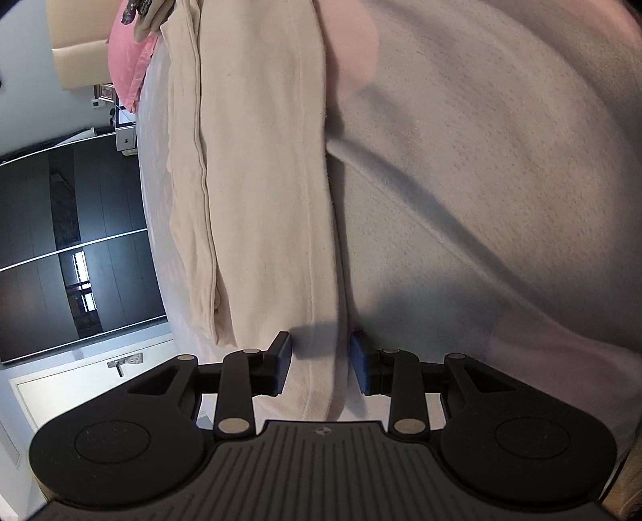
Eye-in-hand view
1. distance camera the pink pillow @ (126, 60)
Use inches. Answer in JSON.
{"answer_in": 27.6}
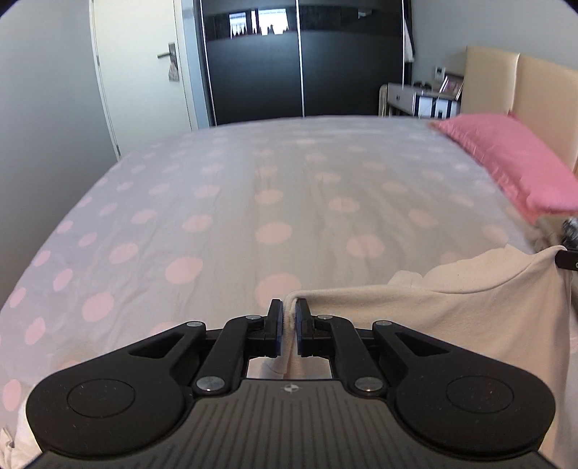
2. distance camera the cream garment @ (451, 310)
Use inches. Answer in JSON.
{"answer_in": 6.3}
